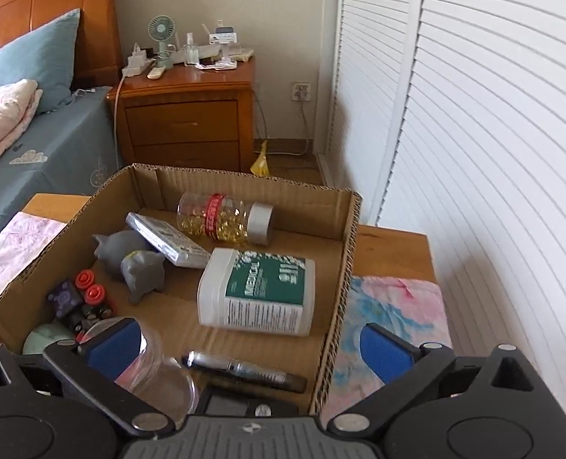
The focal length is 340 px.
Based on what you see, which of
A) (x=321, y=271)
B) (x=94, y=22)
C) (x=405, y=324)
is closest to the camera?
(x=405, y=324)

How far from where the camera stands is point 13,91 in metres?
0.77

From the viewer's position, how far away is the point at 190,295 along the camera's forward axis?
11.45 inches

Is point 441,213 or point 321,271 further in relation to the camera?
point 441,213

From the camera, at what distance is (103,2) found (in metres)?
0.90

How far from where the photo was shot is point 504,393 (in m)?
0.06

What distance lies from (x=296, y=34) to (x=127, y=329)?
4.614ft

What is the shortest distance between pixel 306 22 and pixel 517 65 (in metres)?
1.14

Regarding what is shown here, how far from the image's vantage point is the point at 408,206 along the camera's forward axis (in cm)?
62.7

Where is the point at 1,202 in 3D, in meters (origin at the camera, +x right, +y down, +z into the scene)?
(-0.615, -0.069, 0.560)

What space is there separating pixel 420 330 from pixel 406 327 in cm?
1.4

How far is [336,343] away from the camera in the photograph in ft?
0.63

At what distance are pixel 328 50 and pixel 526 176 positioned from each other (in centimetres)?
117.3

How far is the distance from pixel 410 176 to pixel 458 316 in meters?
0.28

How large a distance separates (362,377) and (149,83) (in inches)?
41.79

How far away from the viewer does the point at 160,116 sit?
3.357 ft

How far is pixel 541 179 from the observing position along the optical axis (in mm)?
274

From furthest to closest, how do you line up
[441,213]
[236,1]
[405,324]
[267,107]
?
[267,107] → [236,1] → [441,213] → [405,324]

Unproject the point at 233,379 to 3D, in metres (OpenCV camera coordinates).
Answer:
(-0.034, 0.105, 0.221)

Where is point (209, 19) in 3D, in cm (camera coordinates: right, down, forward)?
(-27.3, -84.7, 115.9)

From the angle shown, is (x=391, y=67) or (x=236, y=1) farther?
(x=236, y=1)

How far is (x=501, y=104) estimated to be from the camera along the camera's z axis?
1.077ft

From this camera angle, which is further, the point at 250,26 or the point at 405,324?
the point at 250,26
